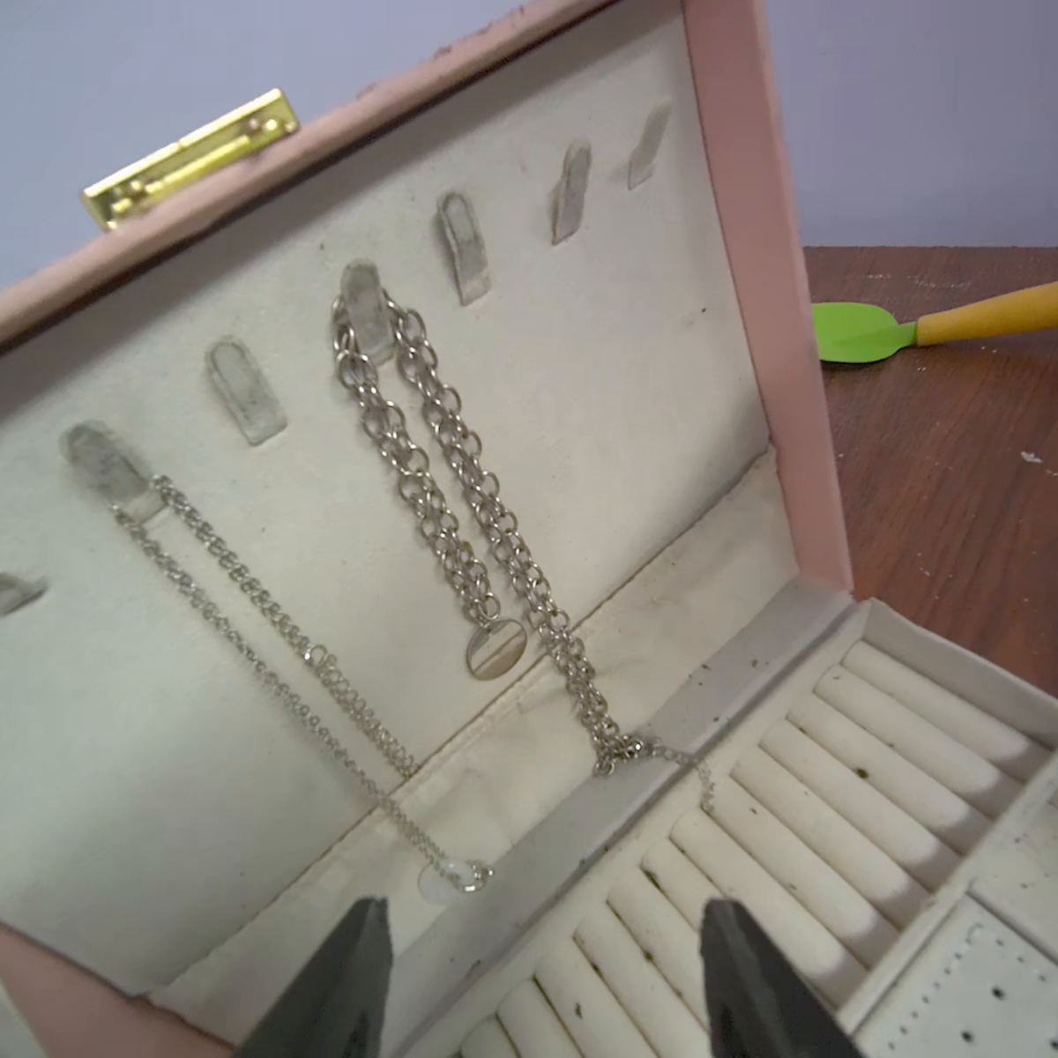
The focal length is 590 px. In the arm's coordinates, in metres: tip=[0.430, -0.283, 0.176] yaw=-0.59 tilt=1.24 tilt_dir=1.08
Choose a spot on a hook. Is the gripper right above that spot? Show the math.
Hook: at (361, 301)
Going straight down, the gripper lands at: (666, 1032)
Error right in the image: about -0.027 m
Error up in the image: about 0.107 m
Image right, in the arm's axes = (cos(yaw), sin(yaw)) = (cos(-0.59), sin(-0.59)) = (0.831, -0.556)
Image up, in the arm's axes = (-sin(yaw), cos(yaw)) = (0.556, 0.831)
Move = error right * image right + error up * image up = -0.027 * (0.831, -0.556) + 0.107 * (0.556, 0.831) = (0.037, 0.104) m
Goal = tip + move = (0.430, -0.283) + (0.037, 0.104) = (0.467, -0.179) m
Distance to move = sqrt(0.037^2 + 0.104^2) = 0.110 m
Lined up (within 0.02 m)? 0.110 >= 0.02, so no
